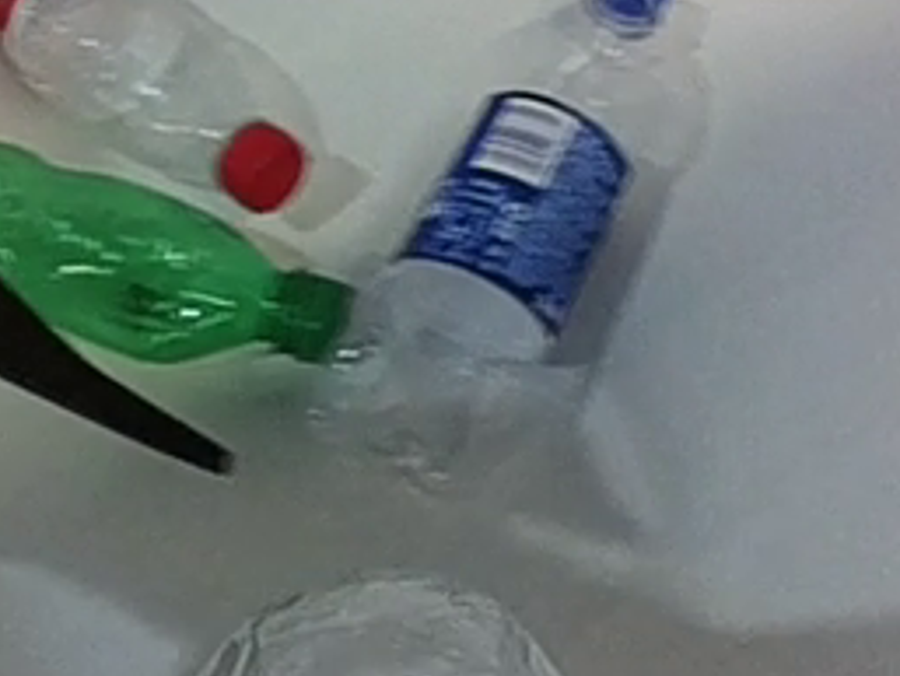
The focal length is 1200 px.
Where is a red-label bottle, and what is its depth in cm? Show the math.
Position in the image: (85, 33)
Endpoints: (91, 135), (187, 1)
Size in pixels = sqrt((187 - 91)**2 + (135 - 1)**2) = 165 px
True size ~ 6.7 cm
Depth = focal length * true size / size in pixels = 1200 * 6.7 / 165 = 48.7 cm
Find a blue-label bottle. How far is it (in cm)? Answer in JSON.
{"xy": [523, 211], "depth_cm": 38.8}
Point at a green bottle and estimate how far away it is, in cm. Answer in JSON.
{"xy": [120, 257], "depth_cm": 40.8}
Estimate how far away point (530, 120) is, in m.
0.410
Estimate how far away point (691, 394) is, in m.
0.397
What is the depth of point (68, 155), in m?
0.500
